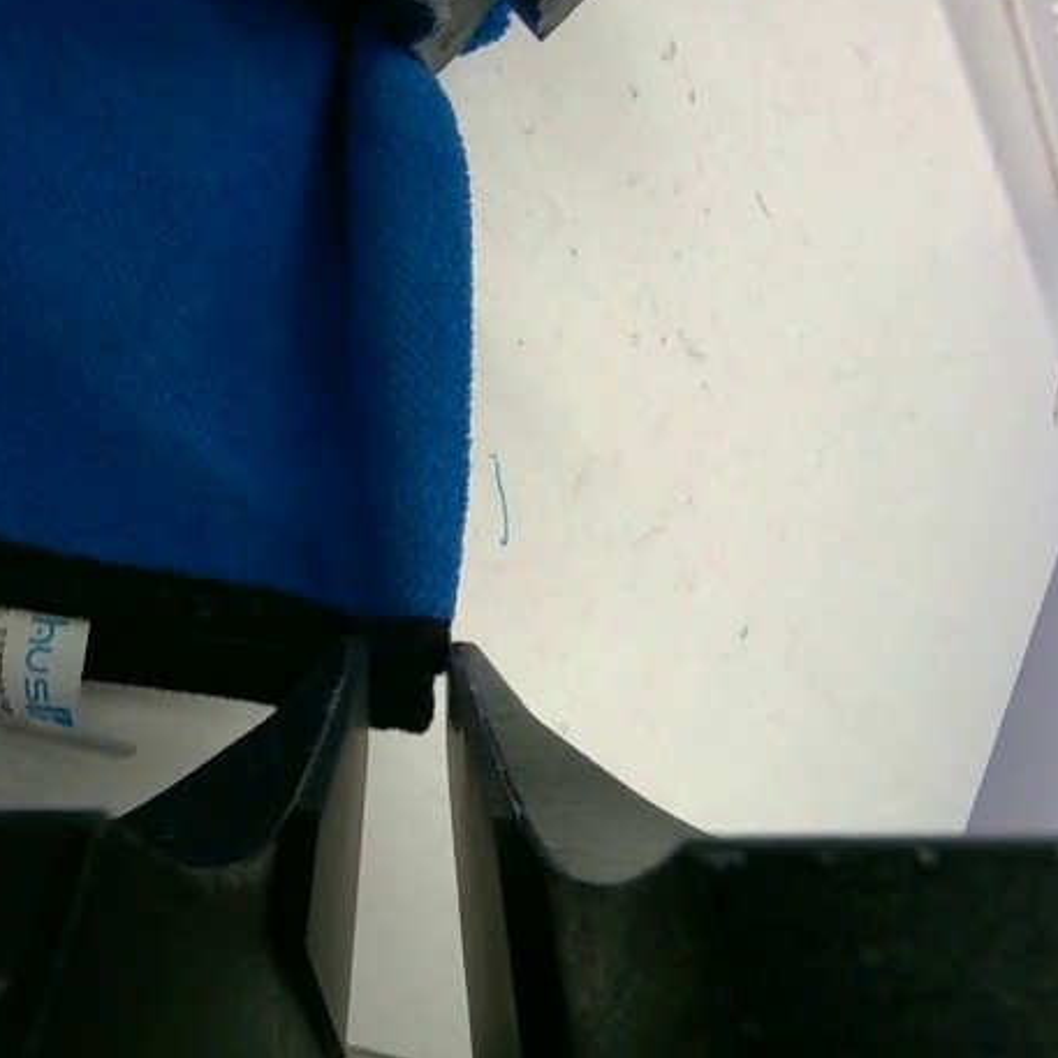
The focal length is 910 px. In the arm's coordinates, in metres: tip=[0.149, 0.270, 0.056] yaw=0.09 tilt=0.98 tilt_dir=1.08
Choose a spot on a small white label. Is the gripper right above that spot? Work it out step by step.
Small white label: pixel (12, 658)
Where the gripper would land: (405, 665)
Error right in the picture ~ -0.054 m
Error up in the picture ~ 0.004 m
Picture right, in the arm's axes = (cos(yaw), sin(yaw)) = (cos(0.09), sin(0.09)) = (0.996, 0.090)
Picture up, in the arm's axes = (-sin(yaw), cos(yaw)) = (-0.090, 0.996)
Move = error right * picture right + error up * picture up = -0.054 * (0.996, 0.090) + 0.004 * (-0.090, 0.996) = (-0.054, -0.001) m
New position = tip + move = (0.149, 0.270) + (-0.054, -0.001) = (0.095, 0.269) m
Length of the move = sqrt((-0.054)**2 + (-0.001)**2) = 0.054 m
Lined up (within 0.02 m)? 0.054 >= 0.02, so no
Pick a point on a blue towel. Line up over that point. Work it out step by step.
Blue towel: pixel (75, 285)
Where the gripper would land: (405, 665)
Error right in the picture ~ -0.043 m
Error up in the picture ~ 0.059 m
Picture right, in the arm's axes = (cos(yaw), sin(yaw)) = (cos(0.09), sin(0.09)) = (0.996, 0.090)
Picture up, in the arm's axes = (-sin(yaw), cos(yaw)) = (-0.090, 0.996)
Move = error right * picture right + error up * picture up = -0.043 * (0.996, 0.090) + 0.059 * (-0.090, 0.996) = (-0.048, 0.055) m
New position = tip + move = (0.149, 0.270) + (-0.048, 0.055) = (0.101, 0.325) m
Length of the move = sqrt((-0.048)**2 + 0.055**2) = 0.073 m
Lined up already (within 0.02 m)? 0.073 >= 0.02, so no
